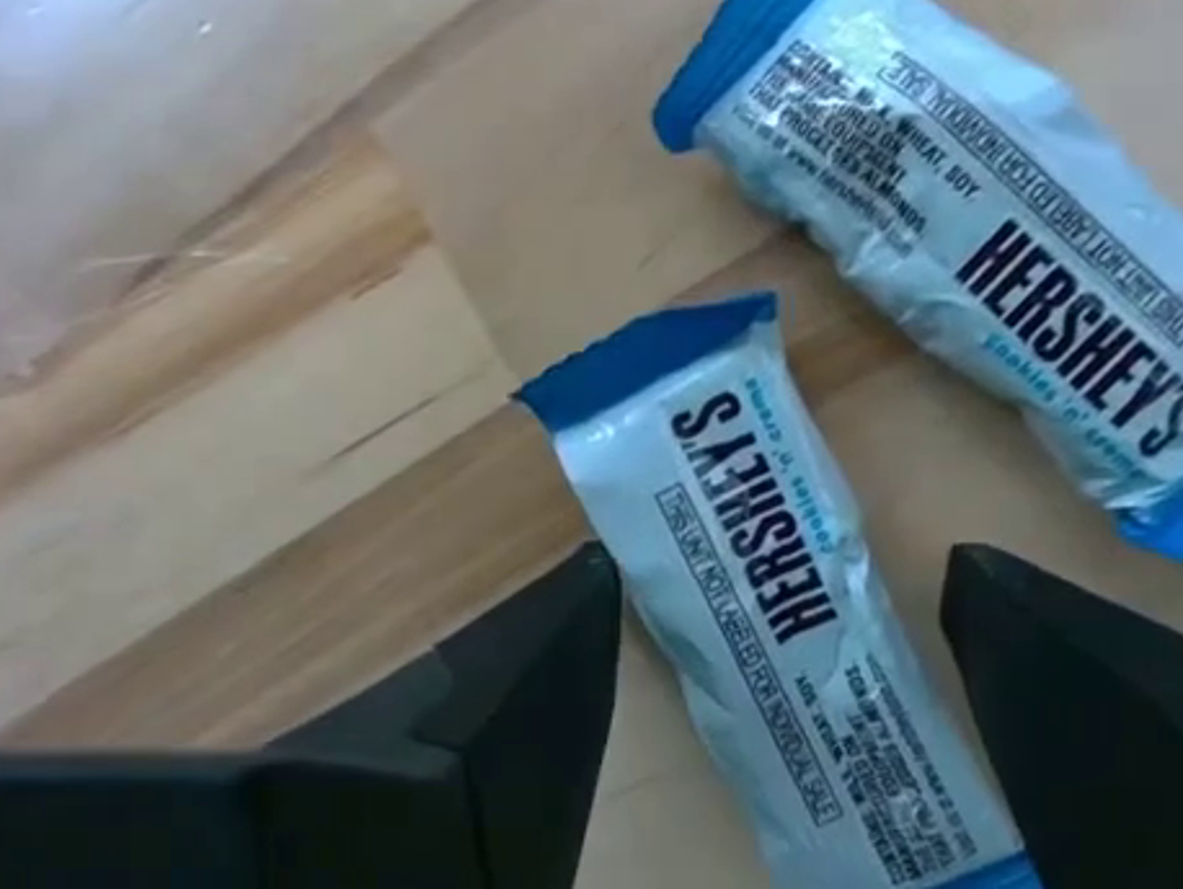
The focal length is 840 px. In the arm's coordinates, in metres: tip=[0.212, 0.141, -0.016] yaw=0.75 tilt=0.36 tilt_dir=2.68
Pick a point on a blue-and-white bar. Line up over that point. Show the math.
Blue-and-white bar: pixel (783, 580)
Going straight down, the gripper lands at: (792, 577)
Gap right in the picture ≈ 0.000 m
Gap up in the picture ≈ 0.003 m
Picture right, in the arm's axes = (cos(yaw), sin(yaw)) = (cos(0.75), sin(0.75)) = (0.732, 0.682)
Picture up, in the arm's axes = (-sin(yaw), cos(yaw)) = (-0.682, 0.732)
Move = gap right × picture right + gap up × picture up = 0.000 × (0.732, 0.682) + 0.003 × (-0.682, 0.732) = (-0.002, 0.002) m
Target = tip + move = (0.212, 0.141) + (-0.002, 0.002) = (0.210, 0.143) m
Length of the move = √((-0.002)² + 0.002²) = 0.003 m
Lined up before moving (within 0.02 m)? 0.003 < 0.02, so yes
